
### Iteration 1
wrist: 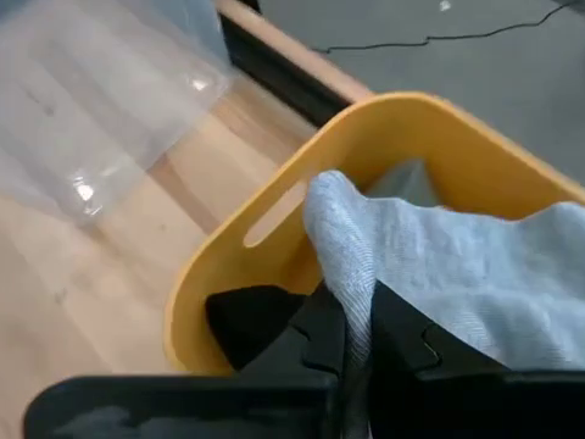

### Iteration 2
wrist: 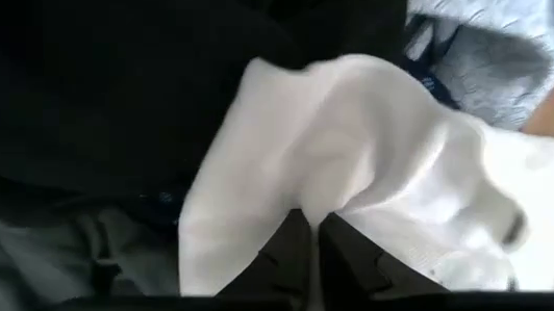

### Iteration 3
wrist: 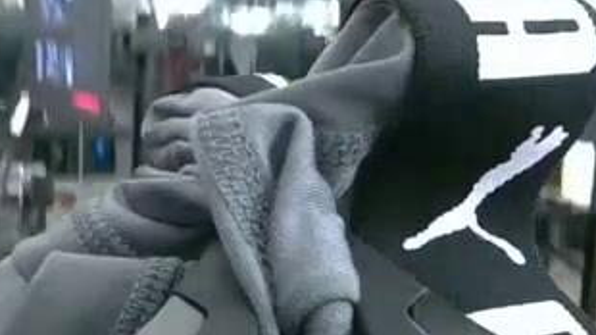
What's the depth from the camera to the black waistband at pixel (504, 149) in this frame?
That's 12.5 cm.
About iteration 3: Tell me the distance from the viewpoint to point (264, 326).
Depth: 7.1 cm.
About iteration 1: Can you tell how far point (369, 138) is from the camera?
Roughly 17.4 cm from the viewpoint.
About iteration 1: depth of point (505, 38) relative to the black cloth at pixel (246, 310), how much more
Just about 104.7 cm.
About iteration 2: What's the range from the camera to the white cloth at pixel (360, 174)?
Roughly 10.8 cm from the viewpoint.
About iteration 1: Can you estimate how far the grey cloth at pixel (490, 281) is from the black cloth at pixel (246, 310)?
About 8.9 cm.
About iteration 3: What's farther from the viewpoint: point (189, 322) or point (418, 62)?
It would be point (418, 62).
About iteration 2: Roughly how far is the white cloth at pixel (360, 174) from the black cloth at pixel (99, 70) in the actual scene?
Around 9.7 cm, point to point.
